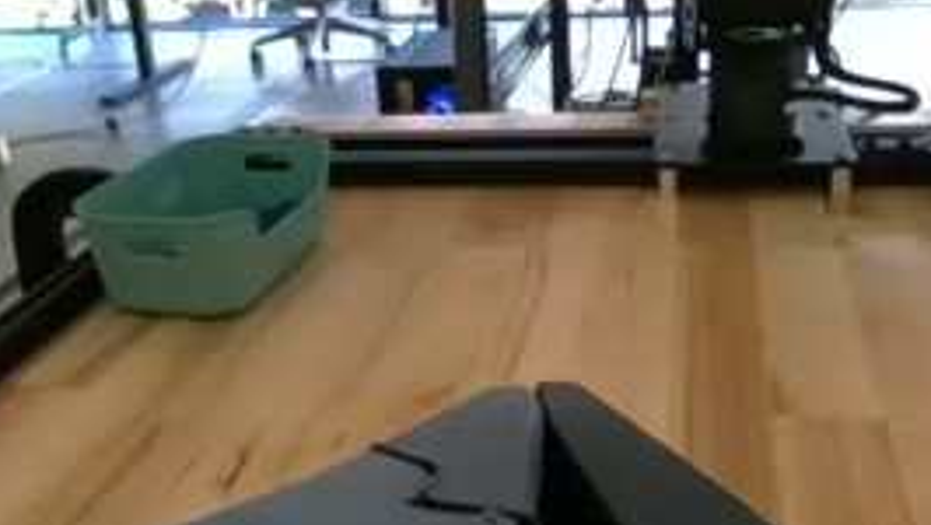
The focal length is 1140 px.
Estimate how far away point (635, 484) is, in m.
0.081
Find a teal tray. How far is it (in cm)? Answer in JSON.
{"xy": [176, 267], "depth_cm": 58.8}
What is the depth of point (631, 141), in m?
0.801
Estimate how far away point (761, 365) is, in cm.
50.8
